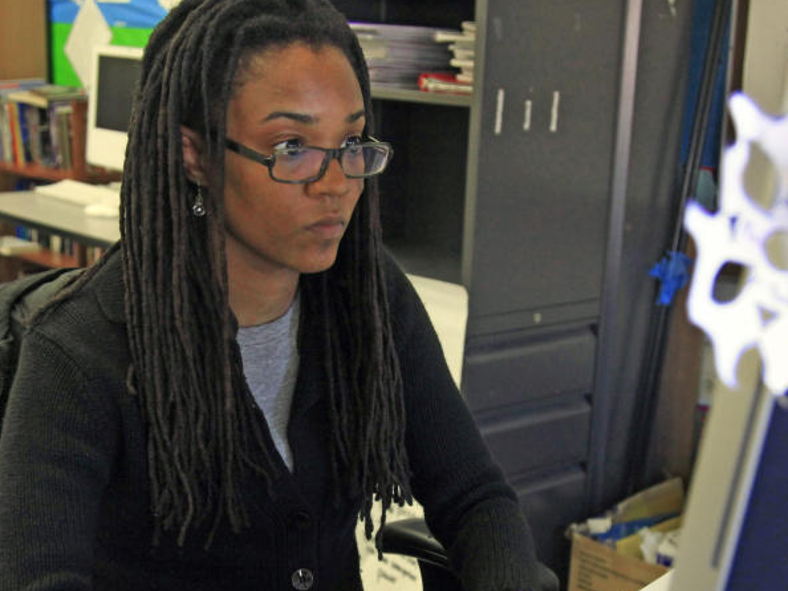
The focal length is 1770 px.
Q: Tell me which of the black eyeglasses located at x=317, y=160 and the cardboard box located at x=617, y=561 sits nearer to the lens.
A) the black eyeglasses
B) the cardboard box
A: A
